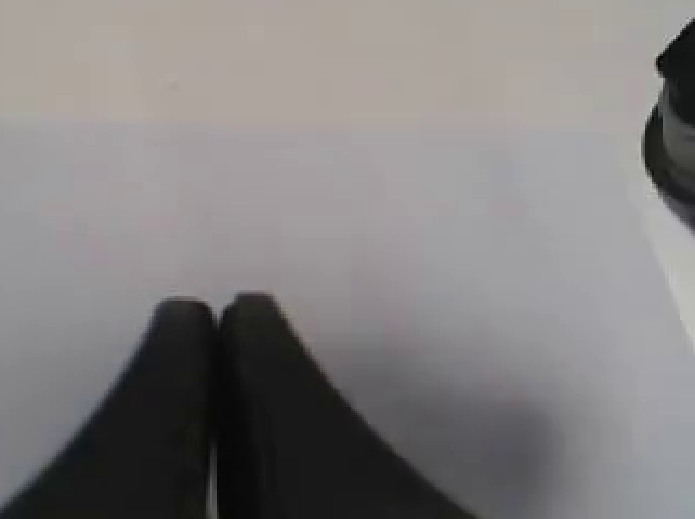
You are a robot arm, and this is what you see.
Query: Tell me how far it is between the surface at (204,63) and the surface at (180,139).
Result: Roughly 4 cm.
Query: Tell me the distance between the camera and the surface at (180,139).
Result: Roughly 41 cm.
Query: Where along the depth axis is the surface at (1,338), counting from the camera?
Result: Roughly 35 cm.
Query: Find the distance between the surface at (74,390) and the camera.
Result: Roughly 35 cm.
Query: How far away from the viewer does the surface at (70,24) sit?
Result: Roughly 40 cm.
Query: Answer this for the image: the surface at (289,202) closer to the camera than the surface at (581,195)?
Result: Yes.
Query: From this vantage point, how far off is the surface at (204,63)?
Result: Roughly 43 cm.
